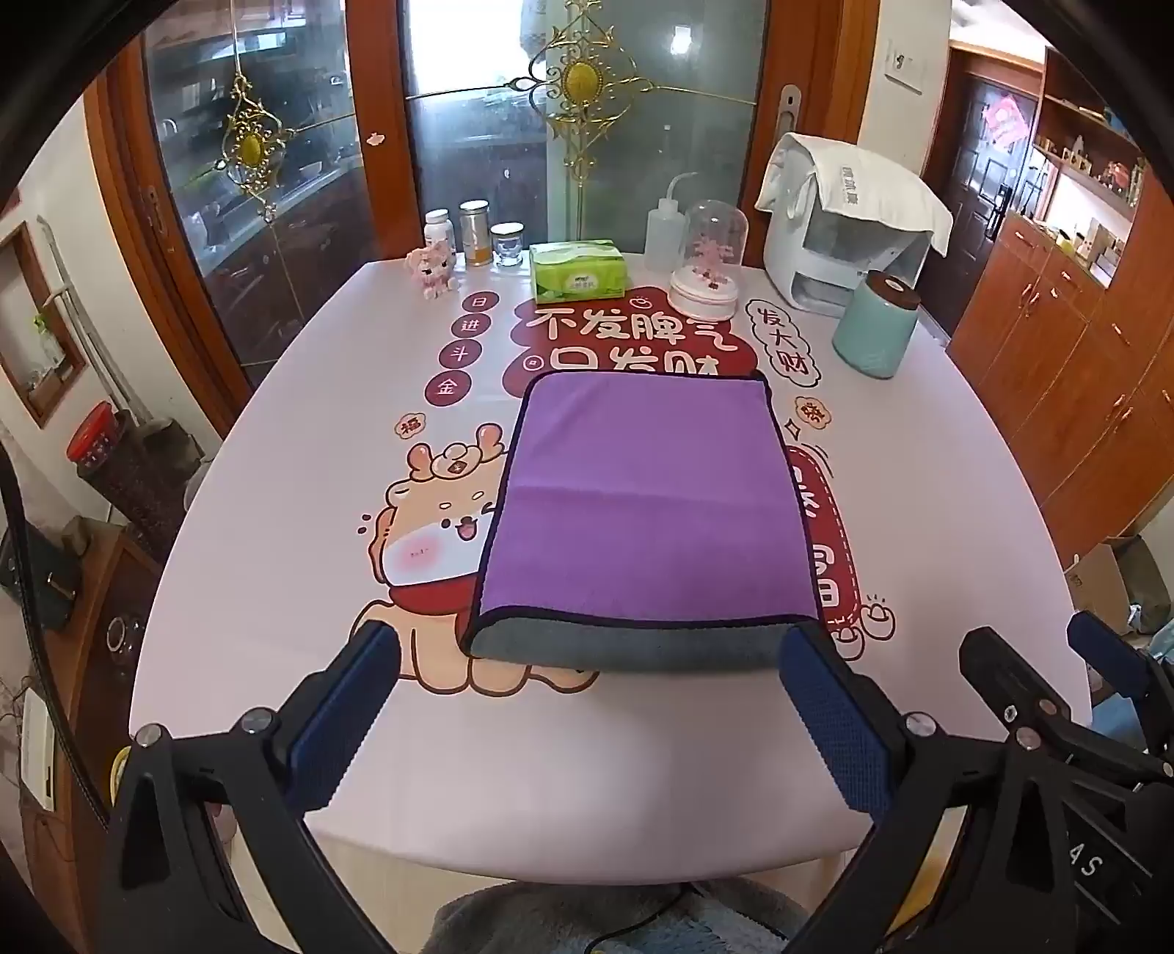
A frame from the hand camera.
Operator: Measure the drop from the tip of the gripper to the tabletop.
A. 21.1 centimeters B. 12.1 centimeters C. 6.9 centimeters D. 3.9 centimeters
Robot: A.
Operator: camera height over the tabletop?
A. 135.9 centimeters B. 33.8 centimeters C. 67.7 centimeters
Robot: B.
